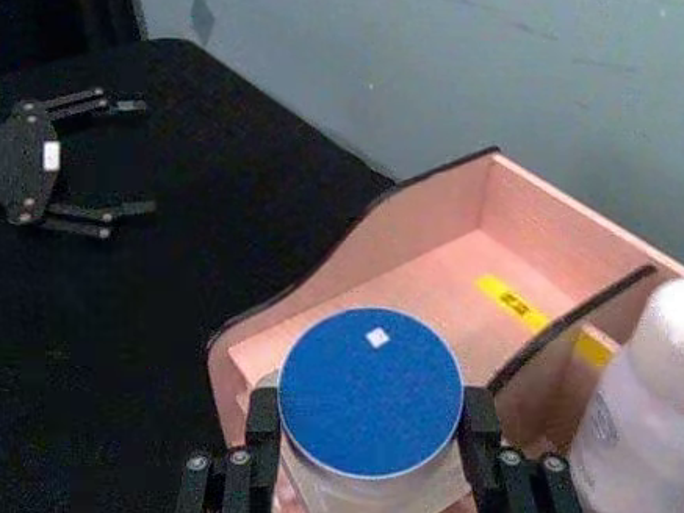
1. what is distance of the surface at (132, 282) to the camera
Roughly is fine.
47 cm
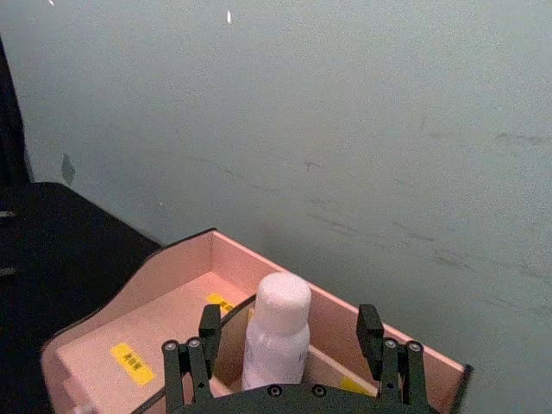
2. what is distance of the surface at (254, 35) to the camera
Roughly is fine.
37 cm
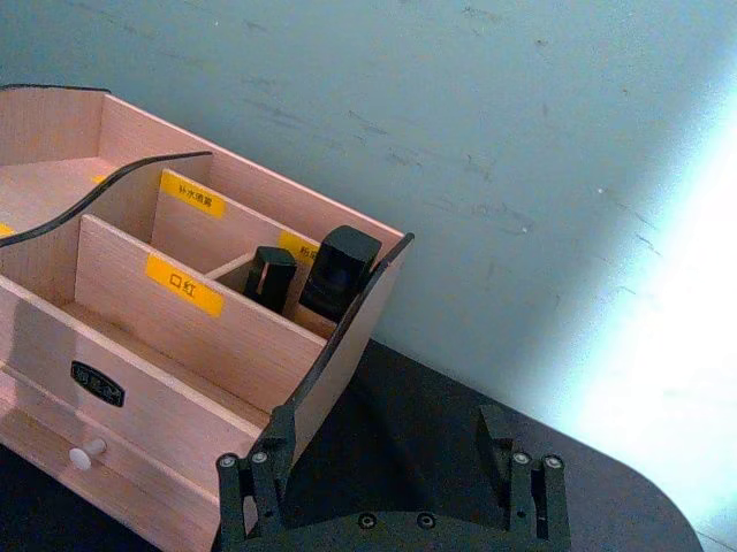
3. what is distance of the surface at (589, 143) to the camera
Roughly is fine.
35 cm
